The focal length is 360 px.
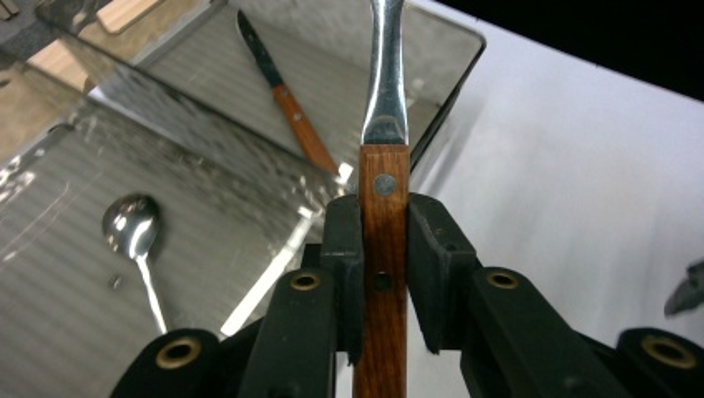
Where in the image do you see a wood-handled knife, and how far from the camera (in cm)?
[293,116], 28.6 cm

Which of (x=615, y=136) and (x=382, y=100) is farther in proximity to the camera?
(x=615, y=136)

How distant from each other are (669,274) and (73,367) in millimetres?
396

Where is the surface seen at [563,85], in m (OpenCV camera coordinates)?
(0.198, -0.107, 0.334)

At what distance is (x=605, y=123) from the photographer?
0.315 meters

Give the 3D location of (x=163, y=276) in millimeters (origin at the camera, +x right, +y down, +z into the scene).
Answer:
(-123, 50, 234)

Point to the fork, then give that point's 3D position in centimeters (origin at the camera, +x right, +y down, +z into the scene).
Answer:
(382,191), at (0.8, -0.2, 9.2)

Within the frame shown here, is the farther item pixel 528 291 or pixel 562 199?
pixel 562 199

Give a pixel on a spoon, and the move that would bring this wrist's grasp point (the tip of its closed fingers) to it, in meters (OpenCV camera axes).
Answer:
[132,229], offset (-0.158, 0.013, 0.129)

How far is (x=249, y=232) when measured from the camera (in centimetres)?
25.1

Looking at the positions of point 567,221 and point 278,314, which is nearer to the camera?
point 278,314

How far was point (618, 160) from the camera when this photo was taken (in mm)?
299

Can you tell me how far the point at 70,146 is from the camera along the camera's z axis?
0.273m

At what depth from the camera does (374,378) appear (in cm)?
9.3

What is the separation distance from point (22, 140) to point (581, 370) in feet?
1.162

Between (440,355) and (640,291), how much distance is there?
15.3 cm

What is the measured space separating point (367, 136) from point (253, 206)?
186 mm

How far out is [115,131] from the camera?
0.914ft

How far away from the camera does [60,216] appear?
248 millimetres

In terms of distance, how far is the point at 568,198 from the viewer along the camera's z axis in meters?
0.282
